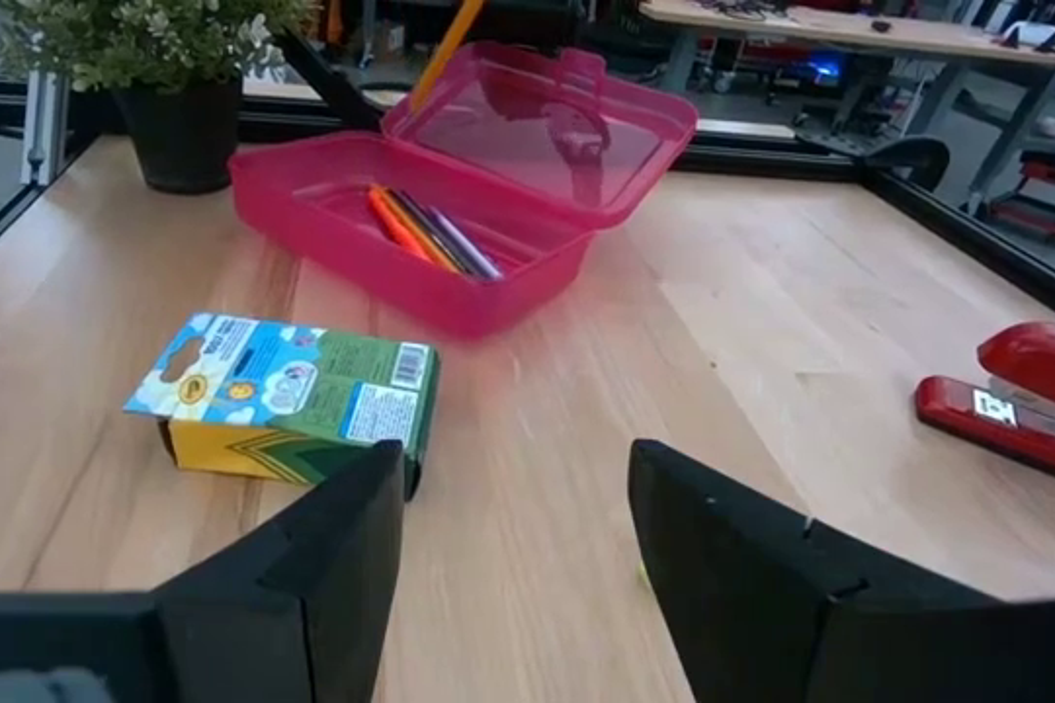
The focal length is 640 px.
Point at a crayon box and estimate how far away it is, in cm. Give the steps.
Location: (270, 397)
Endpoints: (142, 383), (431, 421)
Size in pixels = √((431 − 142)² + (421 − 383)²) = 291 px
Actual size ≈ 11.8 cm
Depth = focal length × actual size ÷ size in pixels = 640 × 11.8 ÷ 291 = 26.0 cm
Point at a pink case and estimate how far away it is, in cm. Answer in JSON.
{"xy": [536, 149], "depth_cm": 46.0}
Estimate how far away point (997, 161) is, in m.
2.679
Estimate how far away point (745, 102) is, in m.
3.776
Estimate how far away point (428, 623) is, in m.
0.216
